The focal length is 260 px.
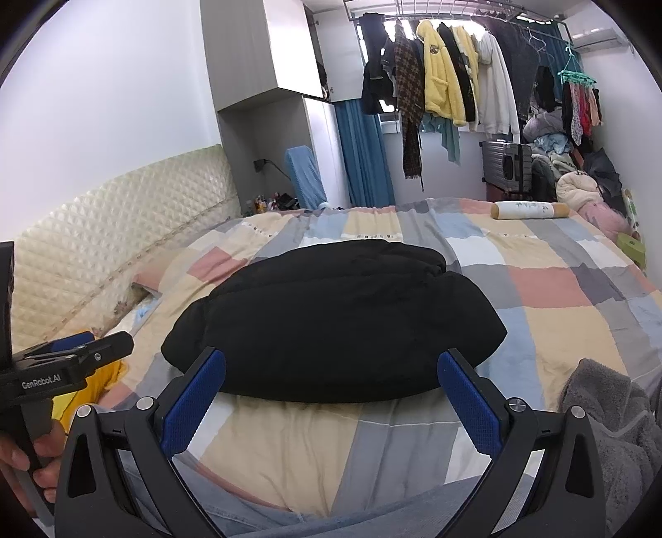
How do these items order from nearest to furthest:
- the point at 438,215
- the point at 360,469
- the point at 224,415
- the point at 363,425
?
the point at 360,469 → the point at 363,425 → the point at 224,415 → the point at 438,215

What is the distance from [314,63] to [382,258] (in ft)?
6.262

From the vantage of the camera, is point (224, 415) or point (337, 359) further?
point (224, 415)

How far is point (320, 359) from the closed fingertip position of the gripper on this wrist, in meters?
0.203

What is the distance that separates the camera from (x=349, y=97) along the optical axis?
6.068ft

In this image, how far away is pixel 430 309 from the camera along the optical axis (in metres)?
0.328

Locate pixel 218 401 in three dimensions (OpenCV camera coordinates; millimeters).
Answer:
(-200, 228, 393)

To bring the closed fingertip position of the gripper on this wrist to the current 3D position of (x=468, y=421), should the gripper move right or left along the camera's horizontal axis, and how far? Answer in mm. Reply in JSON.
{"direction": "right", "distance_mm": 53}

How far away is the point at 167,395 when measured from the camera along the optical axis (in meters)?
0.072

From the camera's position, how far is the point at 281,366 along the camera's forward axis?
0.327 m

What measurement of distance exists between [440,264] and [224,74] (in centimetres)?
157.2

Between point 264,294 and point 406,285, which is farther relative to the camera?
point 264,294

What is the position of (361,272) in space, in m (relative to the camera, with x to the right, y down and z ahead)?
(0.052, -0.005, 0.395)

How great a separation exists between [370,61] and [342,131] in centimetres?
91.2

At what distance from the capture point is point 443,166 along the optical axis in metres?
2.091

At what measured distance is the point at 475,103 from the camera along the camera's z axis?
3.128 feet

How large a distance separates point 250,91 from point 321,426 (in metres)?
1.551

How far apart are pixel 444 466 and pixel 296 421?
226 mm

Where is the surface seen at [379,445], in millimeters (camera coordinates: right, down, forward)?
(70, 233, 289)

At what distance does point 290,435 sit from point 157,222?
3.423 ft

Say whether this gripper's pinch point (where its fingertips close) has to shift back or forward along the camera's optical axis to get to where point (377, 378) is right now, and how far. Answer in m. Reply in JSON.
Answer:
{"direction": "forward", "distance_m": 0.172}

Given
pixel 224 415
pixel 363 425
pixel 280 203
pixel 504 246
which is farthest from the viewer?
pixel 280 203

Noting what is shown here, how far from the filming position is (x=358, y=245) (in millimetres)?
485

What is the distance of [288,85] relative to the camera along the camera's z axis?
1161 millimetres

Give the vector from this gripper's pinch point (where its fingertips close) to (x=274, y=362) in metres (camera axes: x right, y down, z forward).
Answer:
(-0.075, 0.082, 0.201)

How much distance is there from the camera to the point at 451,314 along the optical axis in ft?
1.017

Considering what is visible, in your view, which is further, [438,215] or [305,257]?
[438,215]
